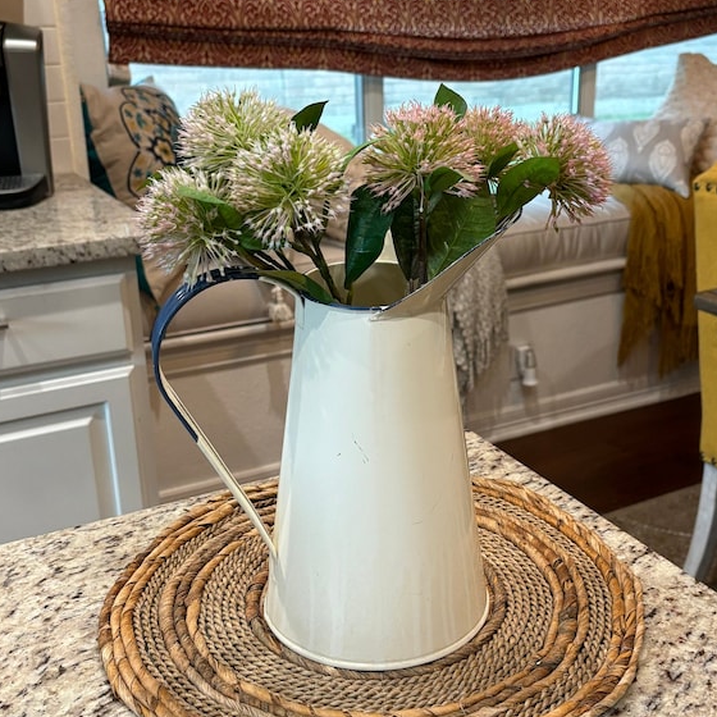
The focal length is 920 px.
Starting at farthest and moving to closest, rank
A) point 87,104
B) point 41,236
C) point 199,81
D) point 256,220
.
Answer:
point 199,81 > point 87,104 > point 41,236 > point 256,220

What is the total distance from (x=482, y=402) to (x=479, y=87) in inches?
41.5

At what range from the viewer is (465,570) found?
1.97 ft

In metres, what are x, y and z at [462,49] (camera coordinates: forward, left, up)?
(2.82, -0.32, 0.94)

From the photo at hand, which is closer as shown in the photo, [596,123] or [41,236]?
[41,236]

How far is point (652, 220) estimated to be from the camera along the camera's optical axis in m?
2.70

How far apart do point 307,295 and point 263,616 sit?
9.3 inches

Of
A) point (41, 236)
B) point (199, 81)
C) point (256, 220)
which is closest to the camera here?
point (256, 220)

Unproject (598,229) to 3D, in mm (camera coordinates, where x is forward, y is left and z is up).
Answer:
(2681, -698, 374)

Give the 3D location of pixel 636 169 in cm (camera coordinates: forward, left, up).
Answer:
(283, -85, 58)

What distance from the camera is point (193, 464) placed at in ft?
7.55

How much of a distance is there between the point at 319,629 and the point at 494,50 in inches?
102

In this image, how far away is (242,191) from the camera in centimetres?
51

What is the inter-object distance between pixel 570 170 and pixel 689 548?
63.8 inches

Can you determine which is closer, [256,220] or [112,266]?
[256,220]

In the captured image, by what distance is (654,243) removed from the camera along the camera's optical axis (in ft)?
8.86

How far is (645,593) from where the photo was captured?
0.67 m

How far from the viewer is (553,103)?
3.19 meters

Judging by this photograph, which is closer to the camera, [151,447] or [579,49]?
[151,447]

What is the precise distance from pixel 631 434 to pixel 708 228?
1292 mm

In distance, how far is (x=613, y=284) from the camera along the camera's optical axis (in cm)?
279

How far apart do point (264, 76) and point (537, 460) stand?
136 cm

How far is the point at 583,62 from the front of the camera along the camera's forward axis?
10.0 feet
